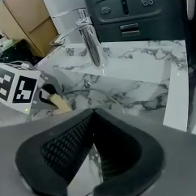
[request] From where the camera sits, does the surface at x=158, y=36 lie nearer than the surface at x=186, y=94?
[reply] No
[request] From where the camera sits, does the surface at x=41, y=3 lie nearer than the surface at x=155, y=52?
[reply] No
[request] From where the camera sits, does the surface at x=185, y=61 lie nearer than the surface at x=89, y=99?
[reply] Yes
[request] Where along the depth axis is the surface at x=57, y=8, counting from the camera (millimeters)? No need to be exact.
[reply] 593 mm
